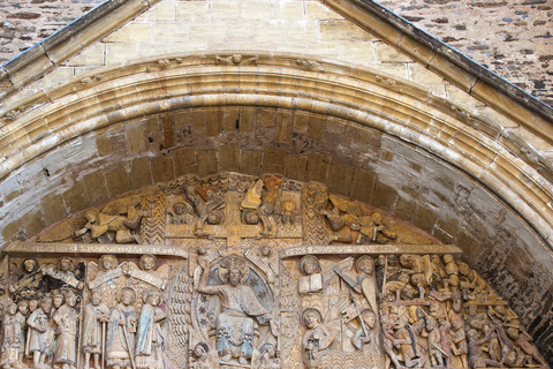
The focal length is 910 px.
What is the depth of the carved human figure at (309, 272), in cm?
781.2
